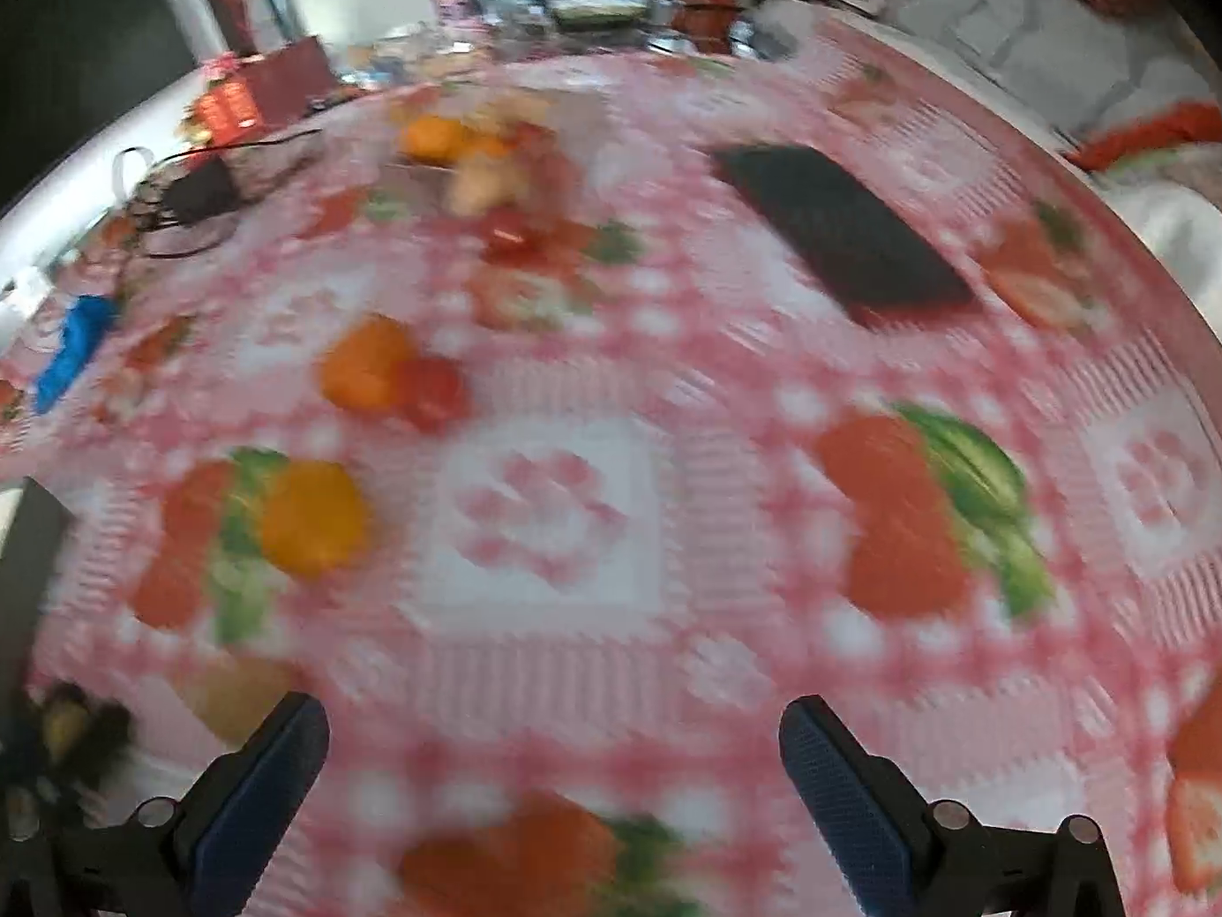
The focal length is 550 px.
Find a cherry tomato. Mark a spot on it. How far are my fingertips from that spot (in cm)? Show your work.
Where the fingertips would meet: pixel (555, 689), depth ~ 12.9 cm
Cherry tomato: pixel (435, 385), depth ~ 16.7 cm
Forward = object depth - fingertip depth = 16.7 - 12.9 = 3.8 cm
Right of the fingertips ~ -3.8 cm
Down from the fingertips ~ -8.6 cm
Distance = sqrt(forward**2 + right**2 + down**2) = sqrt(3.8**2 + (-3.8)**2 + (-8.6)**2) = 10.1 cm
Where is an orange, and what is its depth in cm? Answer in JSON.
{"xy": [312, 513], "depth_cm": 14.0}
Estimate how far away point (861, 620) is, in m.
0.13
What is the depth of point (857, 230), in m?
0.20
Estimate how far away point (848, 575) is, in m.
0.14
